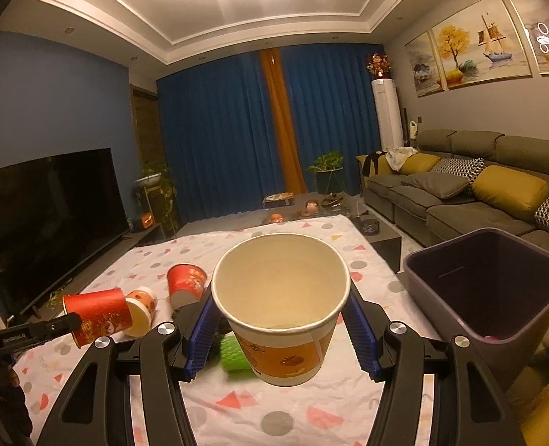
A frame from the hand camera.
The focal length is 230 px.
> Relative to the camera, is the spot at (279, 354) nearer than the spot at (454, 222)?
yes
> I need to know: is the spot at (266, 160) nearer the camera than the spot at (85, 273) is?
no
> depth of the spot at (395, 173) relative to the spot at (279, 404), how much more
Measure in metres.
about 2.32 m
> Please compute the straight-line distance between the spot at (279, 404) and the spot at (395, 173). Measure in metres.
about 2.86 m
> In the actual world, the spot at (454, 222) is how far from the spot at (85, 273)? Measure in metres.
about 2.49 m
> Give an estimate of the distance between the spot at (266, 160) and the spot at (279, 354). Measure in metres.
about 3.38 m
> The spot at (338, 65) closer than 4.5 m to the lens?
yes
